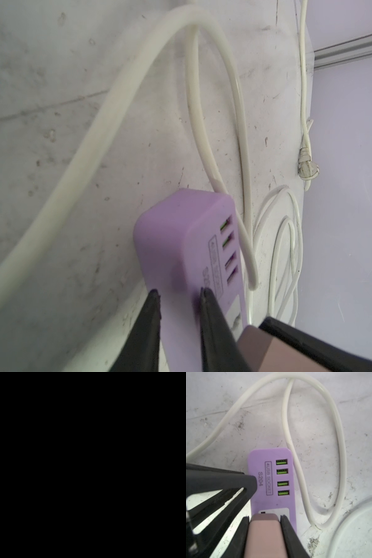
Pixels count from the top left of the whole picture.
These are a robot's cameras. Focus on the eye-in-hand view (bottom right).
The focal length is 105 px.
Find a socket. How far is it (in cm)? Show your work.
Location: (270, 485)
Opposite edges: (256, 491), (294, 489)
Span in pixels = √((294 − 256)² + (491 − 489)²) = 38 px
Real span ≈ 4.1 cm
Depth = focal length × real span ÷ span in pixels = 105 × 4.1 ÷ 38 = 11.3 cm
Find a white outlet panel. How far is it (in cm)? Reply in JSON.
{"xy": [284, 511], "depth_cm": 11.4}
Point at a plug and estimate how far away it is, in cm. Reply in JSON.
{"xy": [264, 532], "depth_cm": 7.5}
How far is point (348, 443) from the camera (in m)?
0.150
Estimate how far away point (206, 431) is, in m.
0.135
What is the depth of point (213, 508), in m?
0.099
